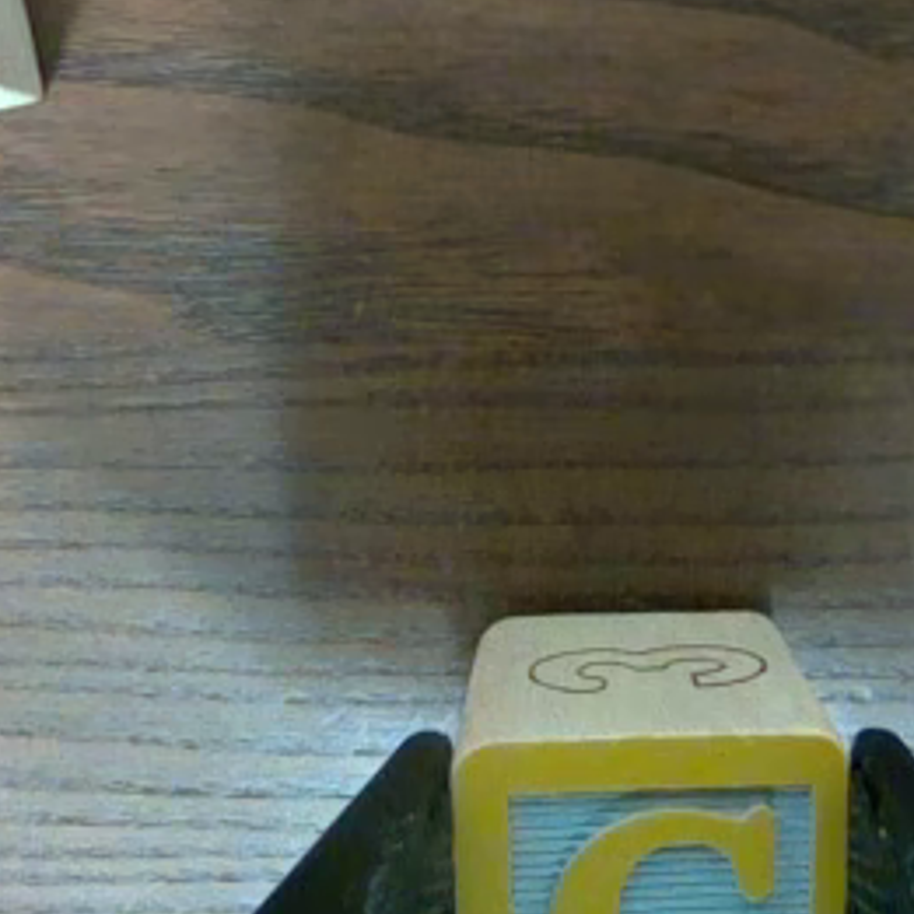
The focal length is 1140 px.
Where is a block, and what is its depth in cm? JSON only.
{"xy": [646, 786], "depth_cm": 8.3}
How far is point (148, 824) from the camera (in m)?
0.12
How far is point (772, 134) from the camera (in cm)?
10.9
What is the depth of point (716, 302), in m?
0.11
